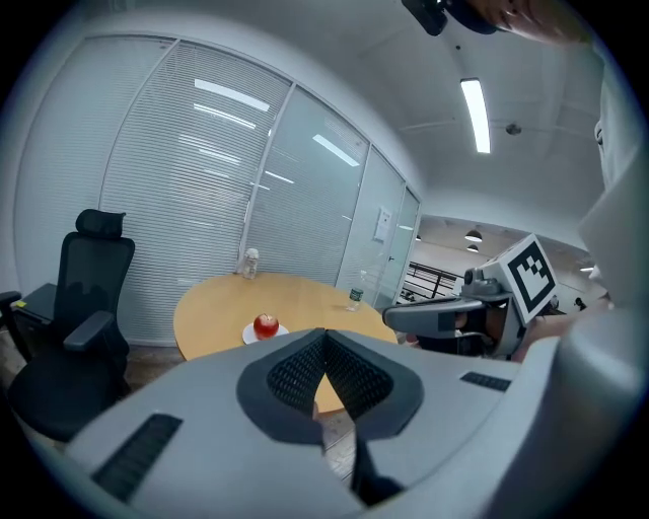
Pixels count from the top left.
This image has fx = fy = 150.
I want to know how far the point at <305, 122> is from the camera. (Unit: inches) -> 41.7 in
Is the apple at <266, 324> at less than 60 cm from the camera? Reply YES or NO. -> YES
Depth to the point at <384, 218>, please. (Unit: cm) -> 215.0 cm
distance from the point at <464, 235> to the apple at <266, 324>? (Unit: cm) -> 603.3 cm
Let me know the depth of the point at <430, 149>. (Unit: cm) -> 247.0 cm
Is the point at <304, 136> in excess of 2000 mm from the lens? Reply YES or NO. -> NO
